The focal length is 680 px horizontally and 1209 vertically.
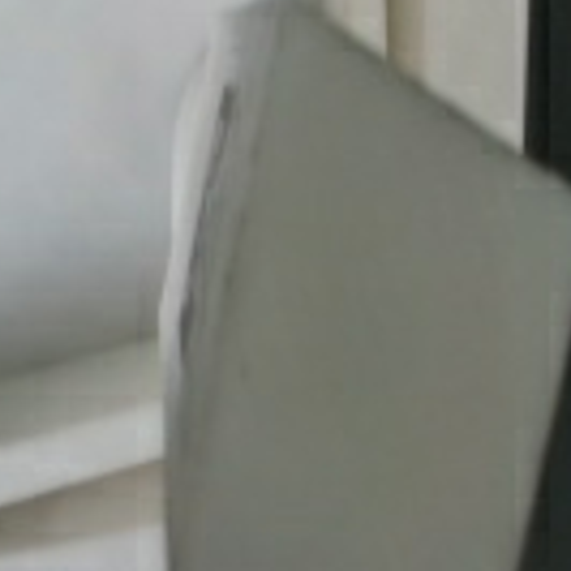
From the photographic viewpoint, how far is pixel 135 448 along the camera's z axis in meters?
0.128

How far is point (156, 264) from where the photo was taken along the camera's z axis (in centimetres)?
14.9

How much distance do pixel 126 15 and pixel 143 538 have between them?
0.060 m

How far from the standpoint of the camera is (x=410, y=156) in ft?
0.211

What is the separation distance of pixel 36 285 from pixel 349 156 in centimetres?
10.2

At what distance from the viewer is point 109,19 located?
0.461 ft

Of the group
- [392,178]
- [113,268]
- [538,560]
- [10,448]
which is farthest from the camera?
[538,560]

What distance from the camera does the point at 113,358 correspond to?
14.7cm

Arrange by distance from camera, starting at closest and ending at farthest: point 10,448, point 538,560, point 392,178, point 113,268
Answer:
point 392,178, point 10,448, point 113,268, point 538,560

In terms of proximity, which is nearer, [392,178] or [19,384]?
[392,178]

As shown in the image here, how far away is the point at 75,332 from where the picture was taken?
14.8cm

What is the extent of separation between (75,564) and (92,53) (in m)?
0.058

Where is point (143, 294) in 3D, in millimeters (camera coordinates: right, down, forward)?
(-31, 1, 149)

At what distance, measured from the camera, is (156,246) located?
0.149 meters

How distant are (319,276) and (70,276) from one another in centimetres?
9.6

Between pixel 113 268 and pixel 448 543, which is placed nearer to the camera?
pixel 448 543

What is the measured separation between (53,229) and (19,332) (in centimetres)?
1.5

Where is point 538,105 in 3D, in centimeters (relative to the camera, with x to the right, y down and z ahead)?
(5.9, -2.4, 16.0)

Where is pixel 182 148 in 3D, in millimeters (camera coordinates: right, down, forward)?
(-22, -17, 146)

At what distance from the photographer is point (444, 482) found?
6.9 cm

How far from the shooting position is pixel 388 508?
0.068 m

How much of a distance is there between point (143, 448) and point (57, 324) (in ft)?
0.107

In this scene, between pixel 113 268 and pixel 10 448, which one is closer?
pixel 10 448
